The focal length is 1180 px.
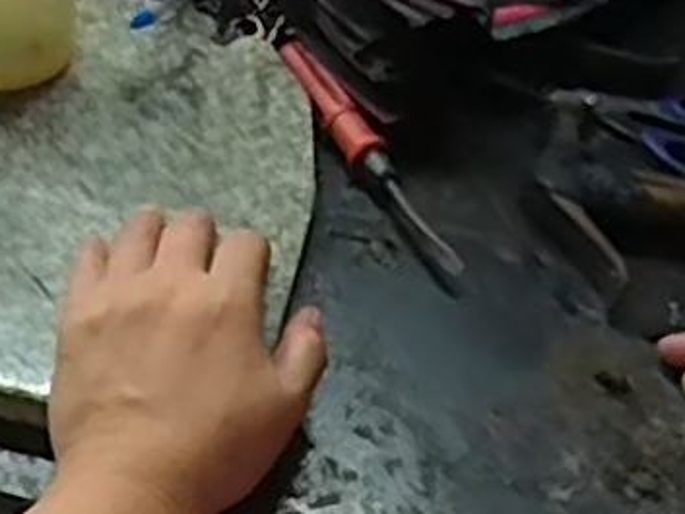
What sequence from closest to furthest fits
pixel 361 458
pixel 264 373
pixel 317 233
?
pixel 264 373 < pixel 361 458 < pixel 317 233

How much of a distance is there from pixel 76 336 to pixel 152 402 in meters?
0.042

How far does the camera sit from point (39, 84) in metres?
0.558

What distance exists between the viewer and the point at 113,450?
398 millimetres

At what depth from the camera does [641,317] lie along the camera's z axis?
533 millimetres

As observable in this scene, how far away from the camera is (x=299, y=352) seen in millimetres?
444

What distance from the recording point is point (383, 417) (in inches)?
18.92

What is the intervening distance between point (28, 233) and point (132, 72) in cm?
12.4

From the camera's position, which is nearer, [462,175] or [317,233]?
[317,233]

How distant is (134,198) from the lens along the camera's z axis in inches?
20.44

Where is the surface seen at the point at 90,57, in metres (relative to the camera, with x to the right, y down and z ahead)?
(-0.128, -0.101, 0.587)

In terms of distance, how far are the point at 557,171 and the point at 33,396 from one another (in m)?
0.266

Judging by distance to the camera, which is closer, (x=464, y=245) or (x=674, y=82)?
(x=464, y=245)

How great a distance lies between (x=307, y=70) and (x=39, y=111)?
141 mm

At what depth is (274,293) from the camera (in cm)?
49.4

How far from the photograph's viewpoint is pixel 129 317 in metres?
0.425

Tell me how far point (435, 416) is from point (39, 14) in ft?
0.851

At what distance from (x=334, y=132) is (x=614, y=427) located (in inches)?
7.76

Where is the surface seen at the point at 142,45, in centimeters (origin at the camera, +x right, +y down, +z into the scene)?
(-10.3, -10.9, 59.8)

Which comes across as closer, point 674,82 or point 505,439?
point 505,439

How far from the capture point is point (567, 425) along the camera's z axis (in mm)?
488

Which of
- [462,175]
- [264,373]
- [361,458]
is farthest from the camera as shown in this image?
[462,175]

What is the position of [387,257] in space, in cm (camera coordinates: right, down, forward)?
(2.0, 0.0, 54.6)
